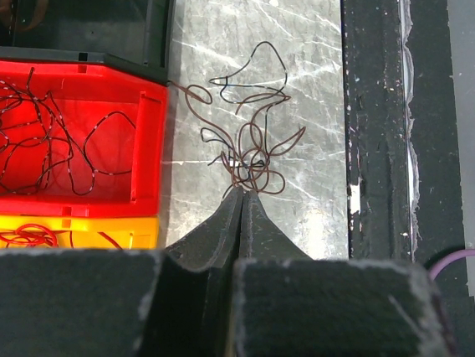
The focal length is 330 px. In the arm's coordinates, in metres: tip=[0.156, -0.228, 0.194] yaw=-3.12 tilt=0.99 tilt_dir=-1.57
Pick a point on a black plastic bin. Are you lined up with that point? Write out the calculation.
Black plastic bin: pixel (159, 5)
Going straight down, the gripper lands at: (249, 195)
Offset right in the picture: about -0.087 m
Offset up in the picture: about 0.176 m
Picture right, in the arm's axes = (cos(yaw), sin(yaw)) = (cos(-3.12), sin(-3.12)) = (-1.000, -0.022)
Picture up, in the arm's axes = (-sin(yaw), cos(yaw)) = (0.022, -1.000)
Move = offset right * picture right + offset up * picture up = -0.087 * (-1.000, -0.022) + 0.176 * (0.022, -1.000) = (0.091, -0.174) m
Target = tip + move = (0.156, -0.228) + (0.091, -0.174) = (0.247, -0.402) m
Length of the move = sqrt(0.091^2 + (-0.174)^2) = 0.196 m
Lined up (within 0.02 m)? 0.196 >= 0.02, so no
